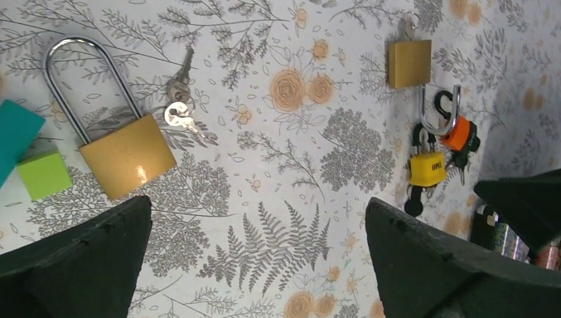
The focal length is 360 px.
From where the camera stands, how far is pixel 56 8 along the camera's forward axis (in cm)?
22.6

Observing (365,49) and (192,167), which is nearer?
(192,167)

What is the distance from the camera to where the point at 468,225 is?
57.8 centimetres

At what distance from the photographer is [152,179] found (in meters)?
0.28

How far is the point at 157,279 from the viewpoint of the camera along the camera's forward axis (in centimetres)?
29.8

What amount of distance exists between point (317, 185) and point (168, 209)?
0.529 feet

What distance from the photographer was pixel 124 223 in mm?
119

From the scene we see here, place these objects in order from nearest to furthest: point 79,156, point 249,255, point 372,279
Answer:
point 79,156 < point 249,255 < point 372,279

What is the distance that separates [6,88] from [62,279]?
0.20m

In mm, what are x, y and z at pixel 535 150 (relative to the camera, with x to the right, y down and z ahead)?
(462, -15, 669)

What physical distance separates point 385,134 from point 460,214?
0.23m

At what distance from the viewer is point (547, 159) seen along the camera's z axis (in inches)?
27.74

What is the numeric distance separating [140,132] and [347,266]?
0.963 ft

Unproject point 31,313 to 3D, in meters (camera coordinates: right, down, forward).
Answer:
(-0.052, 0.032, 0.071)

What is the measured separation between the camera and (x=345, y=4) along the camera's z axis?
0.36m

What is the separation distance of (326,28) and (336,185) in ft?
0.54

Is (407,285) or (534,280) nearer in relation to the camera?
(534,280)

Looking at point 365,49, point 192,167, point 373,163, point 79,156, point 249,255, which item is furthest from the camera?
point 373,163

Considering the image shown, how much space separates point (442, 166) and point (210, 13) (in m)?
0.34

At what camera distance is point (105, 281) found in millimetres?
104

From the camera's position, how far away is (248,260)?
348 mm

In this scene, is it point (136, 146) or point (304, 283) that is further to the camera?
point (304, 283)

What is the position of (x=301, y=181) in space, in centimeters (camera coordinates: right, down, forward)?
(2.1, 2.3, 37.0)
